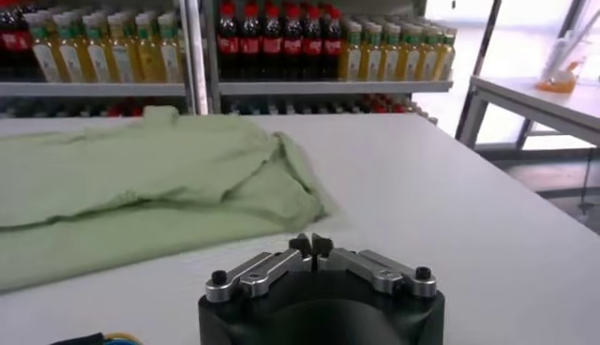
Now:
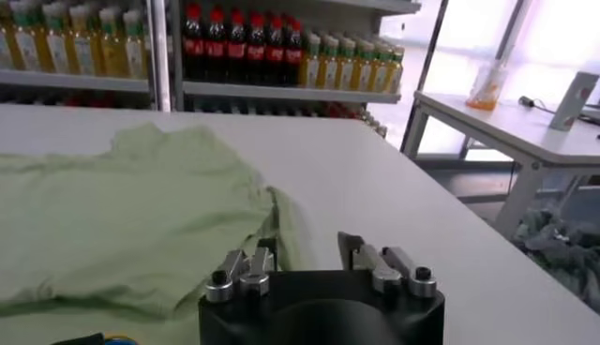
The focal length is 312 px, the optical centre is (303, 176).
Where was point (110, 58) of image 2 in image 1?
[147, 64]
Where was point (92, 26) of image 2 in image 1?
[129, 33]
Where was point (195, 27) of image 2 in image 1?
[229, 25]
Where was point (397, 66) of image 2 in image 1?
[449, 49]
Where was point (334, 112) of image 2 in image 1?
[377, 105]
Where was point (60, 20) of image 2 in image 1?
[99, 29]
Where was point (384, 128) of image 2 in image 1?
[435, 120]
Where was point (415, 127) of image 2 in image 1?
[472, 117]
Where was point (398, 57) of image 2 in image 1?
[450, 40]
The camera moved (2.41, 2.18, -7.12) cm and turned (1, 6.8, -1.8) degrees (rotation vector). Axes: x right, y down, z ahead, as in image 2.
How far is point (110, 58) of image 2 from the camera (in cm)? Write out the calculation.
In image 1: (147, 64)
Lens distortion: small
Without the rotation = (147, 64) rotated by (-1, -6.8, 1.8) degrees = (103, 57)
Disparity in x = 103 - 110 = -7 px, too small to triangulate
Depth ~ 102.0 cm
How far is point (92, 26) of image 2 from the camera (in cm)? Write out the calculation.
In image 1: (129, 33)
Lens distortion: small
Without the rotation = (129, 33) rotated by (-1, -6.8, 1.8) degrees = (84, 22)
Disparity in x = 84 - 92 = -8 px, too small to triangulate
Depth ~ 99.6 cm
